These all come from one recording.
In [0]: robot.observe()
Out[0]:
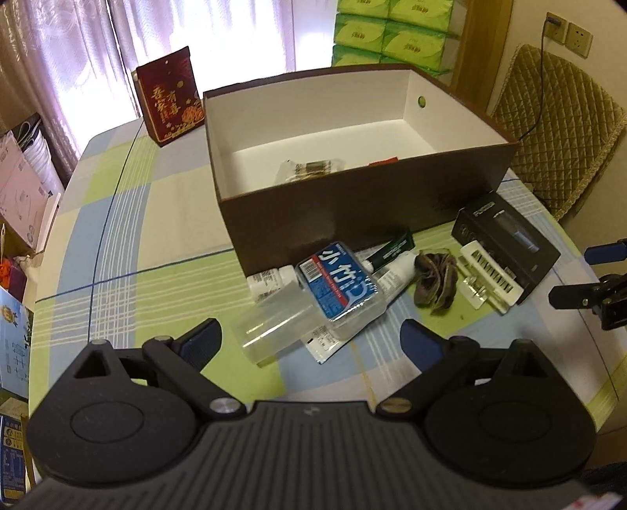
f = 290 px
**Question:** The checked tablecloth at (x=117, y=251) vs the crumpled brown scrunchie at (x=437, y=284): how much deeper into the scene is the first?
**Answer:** ~0.082 m

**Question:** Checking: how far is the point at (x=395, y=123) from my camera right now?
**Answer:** ~0.482 m

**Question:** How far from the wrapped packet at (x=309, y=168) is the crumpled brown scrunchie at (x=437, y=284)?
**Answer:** ~0.213 m

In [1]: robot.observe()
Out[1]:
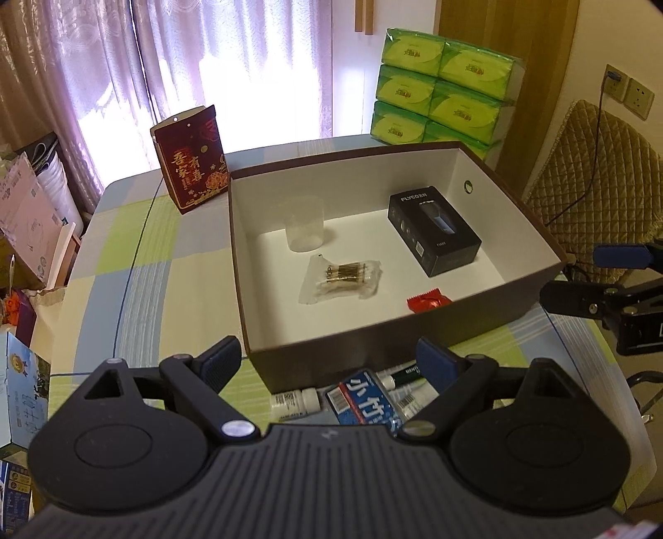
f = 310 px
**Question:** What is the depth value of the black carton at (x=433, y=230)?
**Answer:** ~0.392 m

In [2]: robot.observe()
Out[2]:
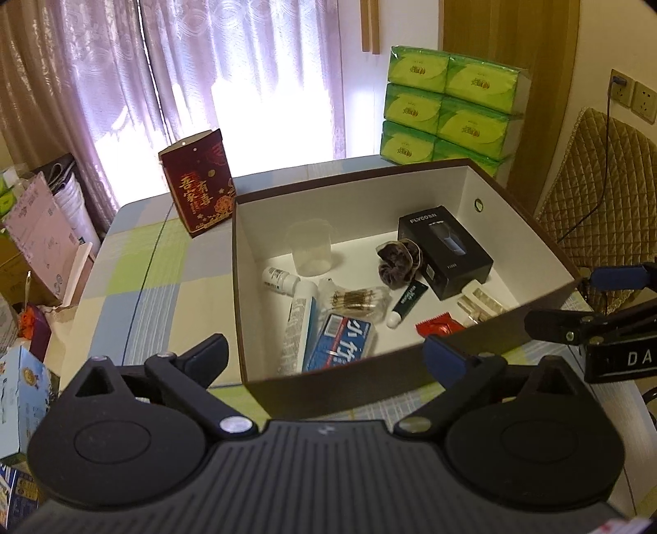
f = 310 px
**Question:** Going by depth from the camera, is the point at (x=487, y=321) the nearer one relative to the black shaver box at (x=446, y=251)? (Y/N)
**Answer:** Y

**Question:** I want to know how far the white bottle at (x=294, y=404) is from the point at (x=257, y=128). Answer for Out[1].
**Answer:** ~1.389 m

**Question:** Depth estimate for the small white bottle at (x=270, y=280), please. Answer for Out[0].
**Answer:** ~0.280 m

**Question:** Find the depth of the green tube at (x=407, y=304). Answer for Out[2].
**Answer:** ~0.369 m

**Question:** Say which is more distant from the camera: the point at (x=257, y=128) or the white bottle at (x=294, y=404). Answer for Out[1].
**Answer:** The point at (x=257, y=128)

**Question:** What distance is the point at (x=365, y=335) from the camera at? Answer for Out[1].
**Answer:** ~0.232 m

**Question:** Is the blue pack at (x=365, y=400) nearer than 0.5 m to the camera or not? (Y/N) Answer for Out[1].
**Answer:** Y

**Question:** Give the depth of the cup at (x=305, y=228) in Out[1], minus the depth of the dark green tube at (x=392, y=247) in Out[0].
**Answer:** 0.090 m

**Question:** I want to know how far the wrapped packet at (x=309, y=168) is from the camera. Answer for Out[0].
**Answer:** ~0.364 m

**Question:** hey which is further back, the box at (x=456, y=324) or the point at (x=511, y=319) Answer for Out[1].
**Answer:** The point at (x=511, y=319)

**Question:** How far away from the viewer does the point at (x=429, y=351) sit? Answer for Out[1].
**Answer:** ~0.115 m

